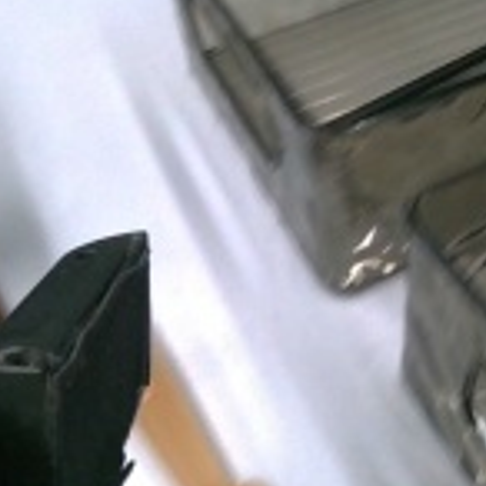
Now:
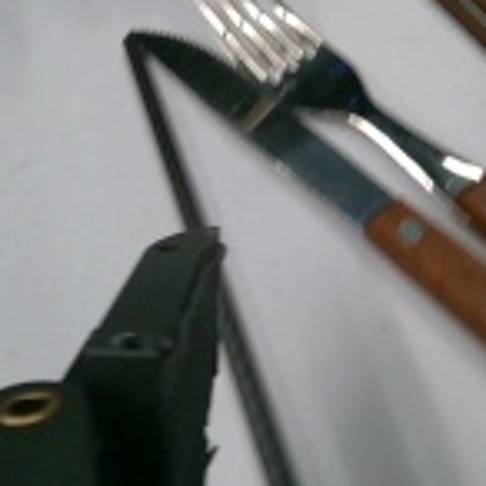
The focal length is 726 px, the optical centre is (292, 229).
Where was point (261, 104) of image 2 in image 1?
out of view
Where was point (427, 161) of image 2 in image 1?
out of view
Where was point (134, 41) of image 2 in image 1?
out of view
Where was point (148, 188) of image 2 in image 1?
out of view
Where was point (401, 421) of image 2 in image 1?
out of view
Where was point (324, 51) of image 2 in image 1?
out of view
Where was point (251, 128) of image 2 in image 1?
out of view
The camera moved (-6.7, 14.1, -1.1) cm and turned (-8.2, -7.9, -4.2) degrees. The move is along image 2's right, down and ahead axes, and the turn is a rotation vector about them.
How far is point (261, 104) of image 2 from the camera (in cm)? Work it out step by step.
In image 1: out of view, so can't triangulate
Depth ≈ 19.7 cm
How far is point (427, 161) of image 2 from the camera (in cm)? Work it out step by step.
In image 1: out of view, so can't triangulate
Depth ≈ 17.7 cm
